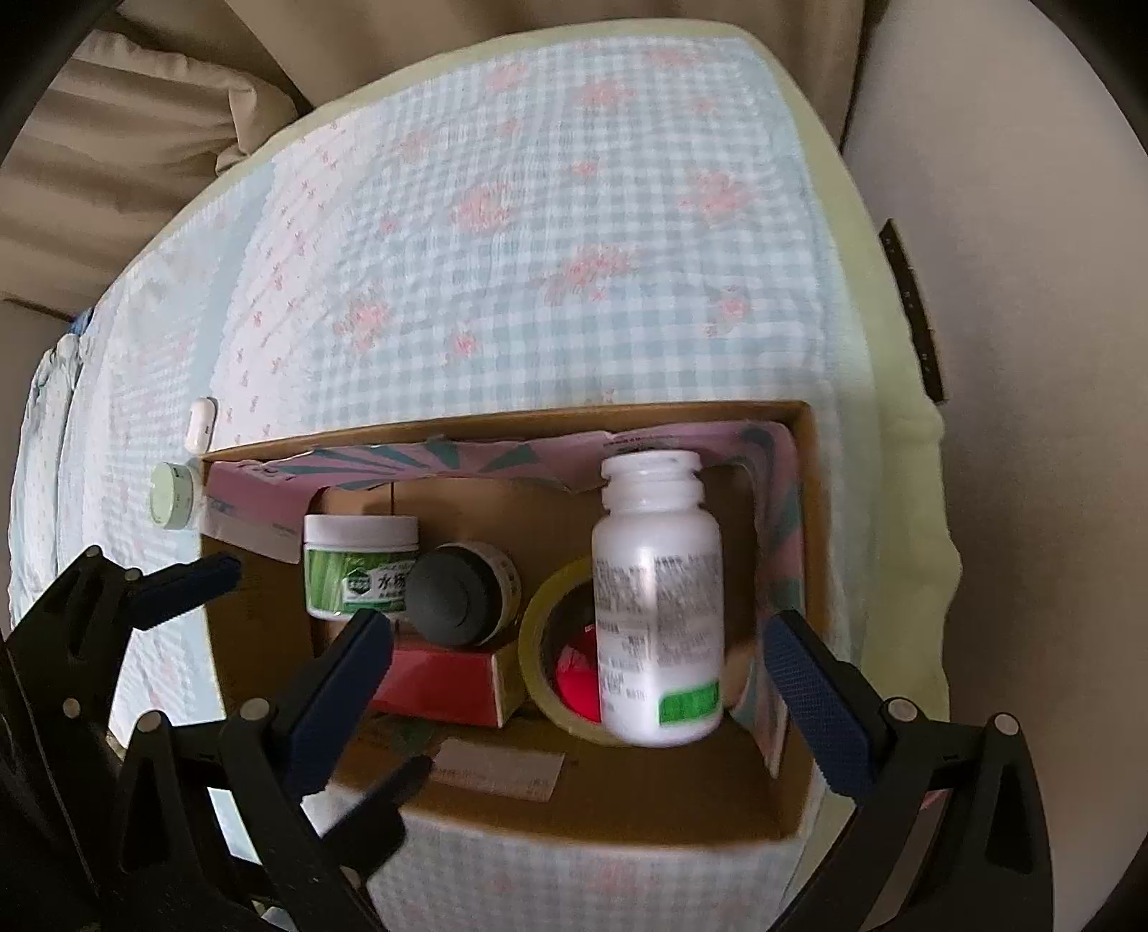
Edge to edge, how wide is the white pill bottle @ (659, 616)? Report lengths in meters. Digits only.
0.04
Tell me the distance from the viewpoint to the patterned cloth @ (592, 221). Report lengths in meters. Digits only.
0.24
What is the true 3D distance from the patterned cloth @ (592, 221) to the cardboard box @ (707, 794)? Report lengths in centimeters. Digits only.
30
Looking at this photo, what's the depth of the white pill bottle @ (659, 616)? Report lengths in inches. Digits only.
5
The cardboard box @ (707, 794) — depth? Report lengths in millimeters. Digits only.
136
